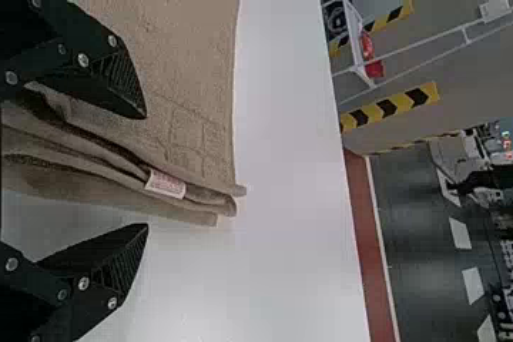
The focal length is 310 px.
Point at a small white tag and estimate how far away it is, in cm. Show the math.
Pixel: (166, 184)
Opposite edges: (149, 179), (183, 191)
Apparent span = √((183 - 149)² + (191 - 179)²) = 36 px
Physical span ≈ 2.7 cm
Depth = focal length × physical span / apparent span = 310 × 2.7 / 36 = 23.2 cm
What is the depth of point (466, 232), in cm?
666.9
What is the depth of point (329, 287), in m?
0.362
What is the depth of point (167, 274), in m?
0.214
